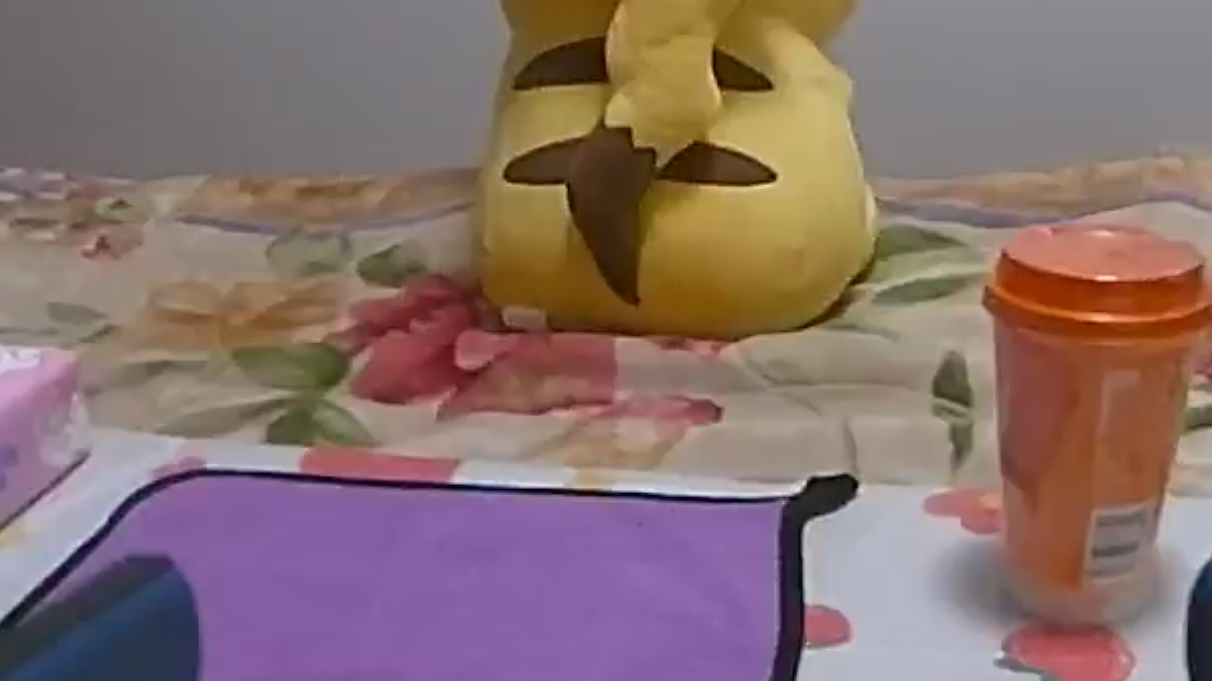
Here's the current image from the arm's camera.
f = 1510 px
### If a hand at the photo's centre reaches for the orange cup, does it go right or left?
right

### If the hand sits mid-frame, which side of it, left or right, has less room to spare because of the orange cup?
right

